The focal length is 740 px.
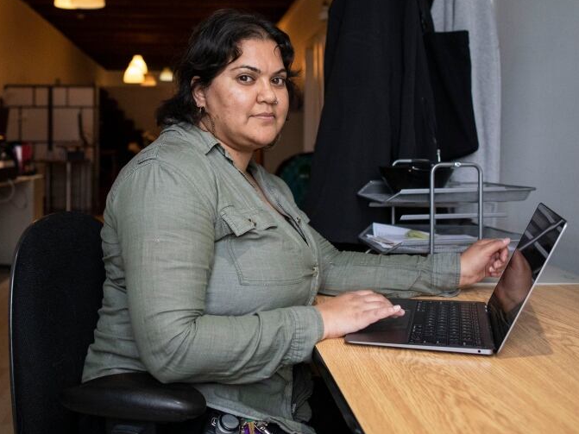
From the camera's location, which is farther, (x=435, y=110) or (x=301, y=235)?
(x=435, y=110)

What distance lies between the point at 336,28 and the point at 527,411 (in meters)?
1.56

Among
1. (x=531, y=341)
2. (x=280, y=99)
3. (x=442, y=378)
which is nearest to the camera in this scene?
(x=442, y=378)

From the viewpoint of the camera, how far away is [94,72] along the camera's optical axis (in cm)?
1755

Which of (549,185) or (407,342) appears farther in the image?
(549,185)

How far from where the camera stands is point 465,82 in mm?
2197

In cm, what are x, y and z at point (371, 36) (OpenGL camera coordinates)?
(23, 51, -209)

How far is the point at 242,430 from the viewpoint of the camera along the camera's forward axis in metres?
1.26

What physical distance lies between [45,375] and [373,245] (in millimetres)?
905

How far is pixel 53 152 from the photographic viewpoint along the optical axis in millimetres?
11005

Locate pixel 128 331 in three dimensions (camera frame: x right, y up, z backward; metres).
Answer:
(-0.29, -0.20, -1.31)

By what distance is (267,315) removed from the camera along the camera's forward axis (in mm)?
1222

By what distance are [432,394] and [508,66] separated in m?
1.72

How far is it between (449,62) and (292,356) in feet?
4.20

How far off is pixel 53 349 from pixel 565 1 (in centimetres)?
163

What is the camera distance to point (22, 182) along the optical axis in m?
6.30

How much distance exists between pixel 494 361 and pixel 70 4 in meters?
6.33

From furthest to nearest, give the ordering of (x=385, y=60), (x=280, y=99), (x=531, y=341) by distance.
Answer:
(x=385, y=60), (x=280, y=99), (x=531, y=341)

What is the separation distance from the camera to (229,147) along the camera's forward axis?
1520 mm

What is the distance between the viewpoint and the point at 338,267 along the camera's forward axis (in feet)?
5.58

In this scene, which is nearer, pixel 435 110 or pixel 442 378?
pixel 442 378

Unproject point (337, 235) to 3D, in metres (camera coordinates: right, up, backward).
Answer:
(0.14, -0.05, -2.10)

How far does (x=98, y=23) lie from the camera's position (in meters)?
12.8
